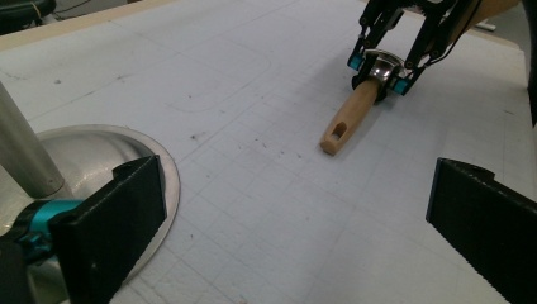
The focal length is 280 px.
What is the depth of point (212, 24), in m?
0.398
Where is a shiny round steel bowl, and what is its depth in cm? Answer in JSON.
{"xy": [88, 148], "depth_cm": 20.7}
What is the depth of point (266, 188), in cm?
20.2
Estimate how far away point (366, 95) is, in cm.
27.3
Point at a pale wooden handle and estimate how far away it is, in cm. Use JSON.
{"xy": [351, 114], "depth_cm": 25.0}
